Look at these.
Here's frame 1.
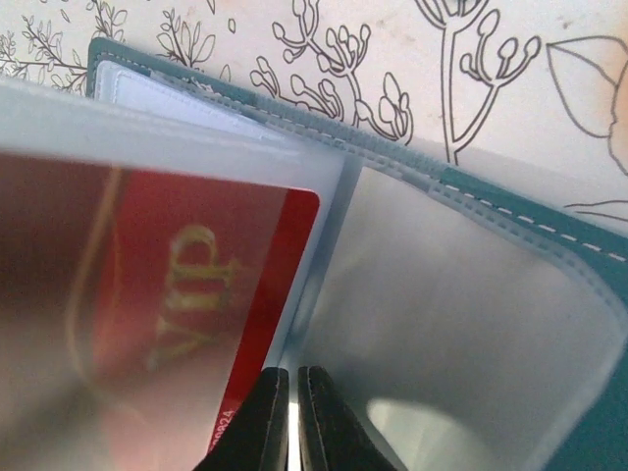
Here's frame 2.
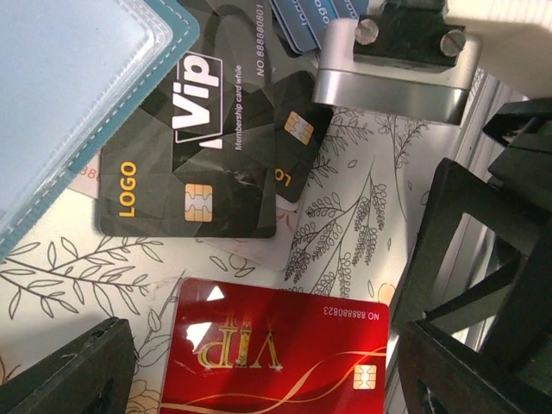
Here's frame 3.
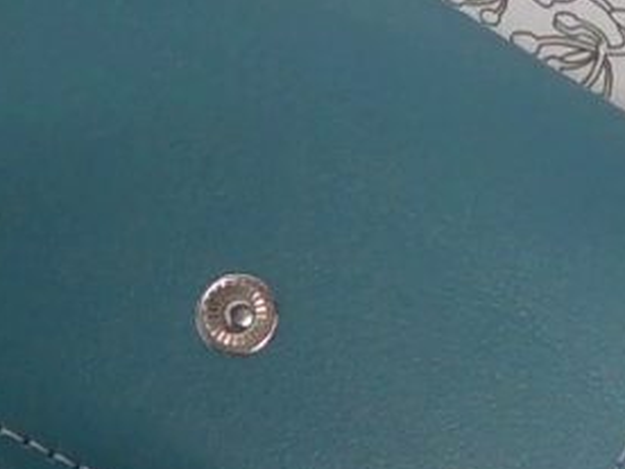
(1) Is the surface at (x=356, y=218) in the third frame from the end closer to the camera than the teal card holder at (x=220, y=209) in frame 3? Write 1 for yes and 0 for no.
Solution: 1
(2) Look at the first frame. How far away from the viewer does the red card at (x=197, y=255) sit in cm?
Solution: 7.3 cm.
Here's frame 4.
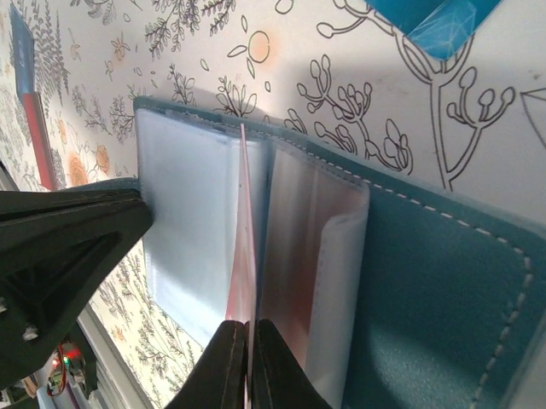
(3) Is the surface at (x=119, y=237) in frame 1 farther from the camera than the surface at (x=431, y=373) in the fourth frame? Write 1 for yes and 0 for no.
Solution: 0
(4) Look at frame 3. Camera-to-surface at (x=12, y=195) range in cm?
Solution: 10.0 cm.
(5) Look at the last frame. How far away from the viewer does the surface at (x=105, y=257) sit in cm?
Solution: 14.6 cm.
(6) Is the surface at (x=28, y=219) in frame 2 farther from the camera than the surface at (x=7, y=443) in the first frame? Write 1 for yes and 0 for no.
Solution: 1
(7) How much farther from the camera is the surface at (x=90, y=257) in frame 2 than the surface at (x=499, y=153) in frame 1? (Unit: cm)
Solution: 2.5 cm.
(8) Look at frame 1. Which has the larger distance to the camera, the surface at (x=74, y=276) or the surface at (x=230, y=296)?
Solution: The surface at (x=230, y=296).
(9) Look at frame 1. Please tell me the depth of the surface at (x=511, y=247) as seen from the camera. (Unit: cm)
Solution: 7.1 cm.
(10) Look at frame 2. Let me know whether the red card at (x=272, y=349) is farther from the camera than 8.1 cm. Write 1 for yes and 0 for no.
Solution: 1
